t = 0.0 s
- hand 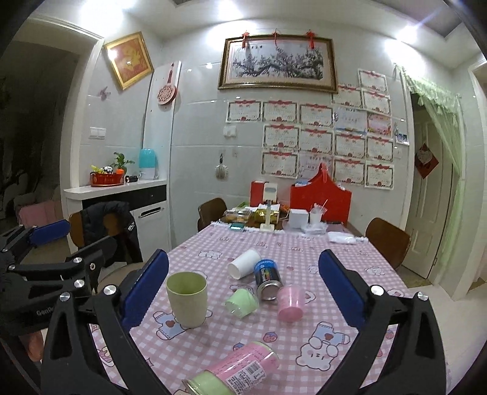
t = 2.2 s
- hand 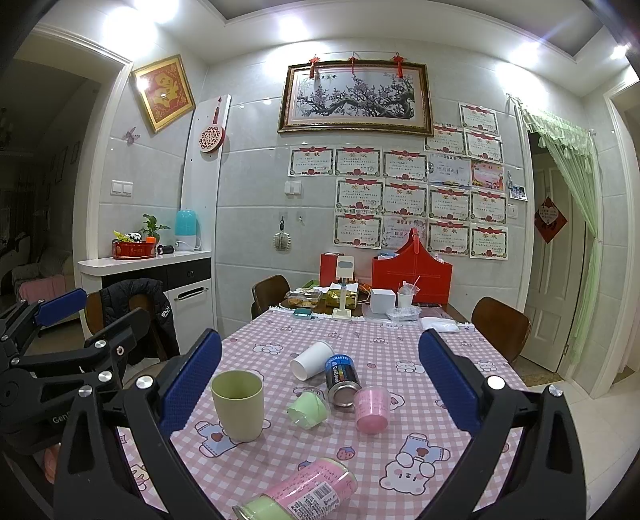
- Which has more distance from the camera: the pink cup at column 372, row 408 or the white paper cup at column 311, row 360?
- the white paper cup
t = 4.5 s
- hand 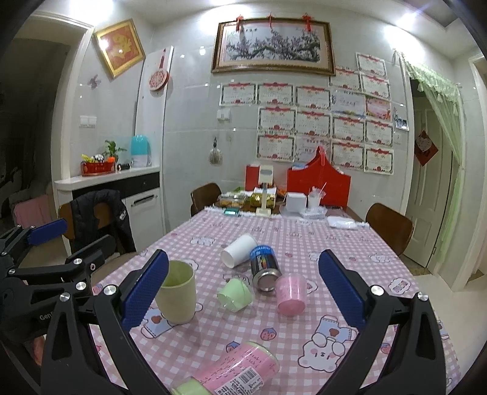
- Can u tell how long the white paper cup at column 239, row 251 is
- 0.107 m
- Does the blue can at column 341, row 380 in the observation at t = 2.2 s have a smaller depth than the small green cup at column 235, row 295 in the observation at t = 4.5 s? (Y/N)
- N
